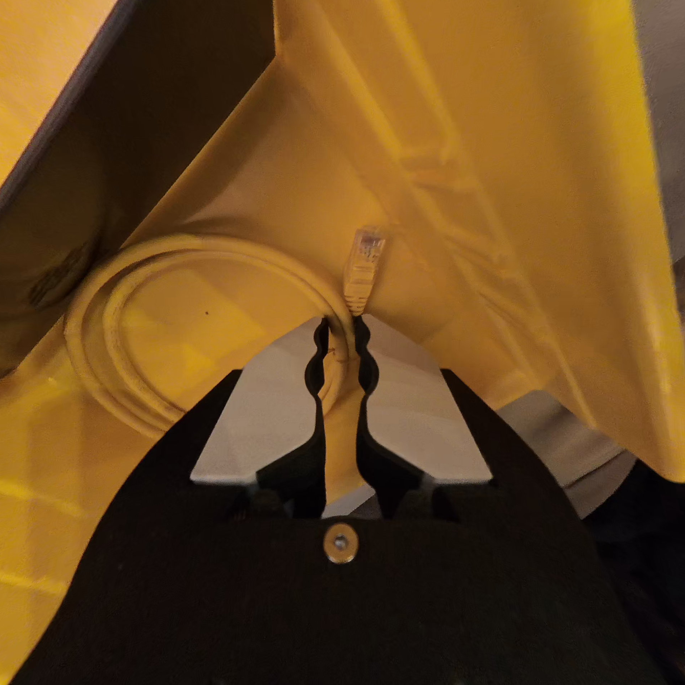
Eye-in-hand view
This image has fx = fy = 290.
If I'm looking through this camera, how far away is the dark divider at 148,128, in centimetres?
Around 7cm.
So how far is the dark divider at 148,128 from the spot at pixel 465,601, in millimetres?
The distance is about 119mm.
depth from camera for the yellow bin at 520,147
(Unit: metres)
About 0.04m.
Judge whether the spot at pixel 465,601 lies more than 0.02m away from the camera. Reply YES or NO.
YES
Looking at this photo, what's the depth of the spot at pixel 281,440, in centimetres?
Roughly 7cm from the viewpoint.
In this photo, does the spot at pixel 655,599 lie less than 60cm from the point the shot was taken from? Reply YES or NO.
YES
